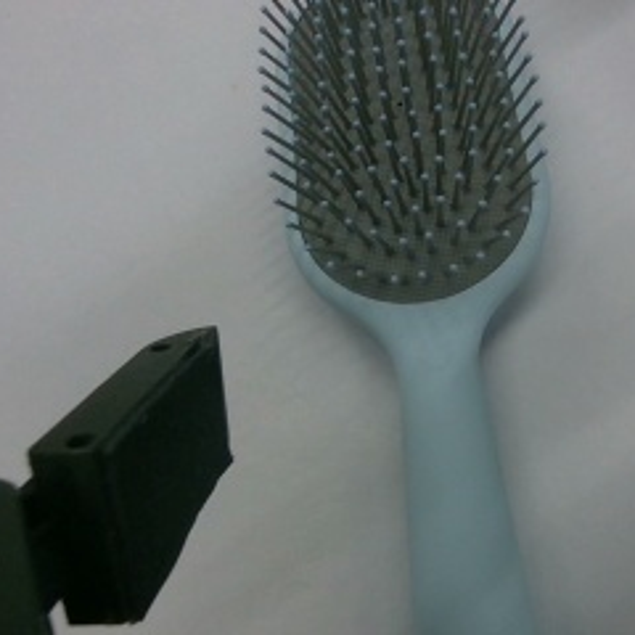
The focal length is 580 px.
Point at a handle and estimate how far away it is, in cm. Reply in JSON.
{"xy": [466, 567], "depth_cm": 13.3}
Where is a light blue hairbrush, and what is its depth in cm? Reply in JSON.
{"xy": [403, 109], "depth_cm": 15.6}
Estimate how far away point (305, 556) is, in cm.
15.0
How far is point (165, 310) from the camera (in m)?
0.175
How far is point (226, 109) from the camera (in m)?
0.191
